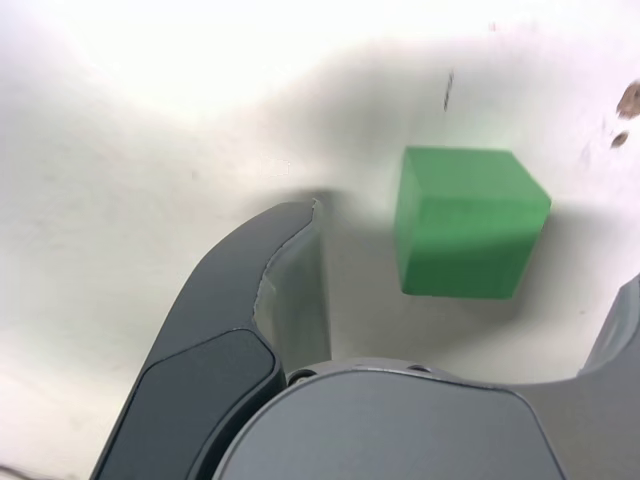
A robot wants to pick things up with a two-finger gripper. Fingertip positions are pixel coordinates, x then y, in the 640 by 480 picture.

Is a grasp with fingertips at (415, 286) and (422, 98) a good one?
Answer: Yes

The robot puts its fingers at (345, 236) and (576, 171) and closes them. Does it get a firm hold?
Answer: Yes

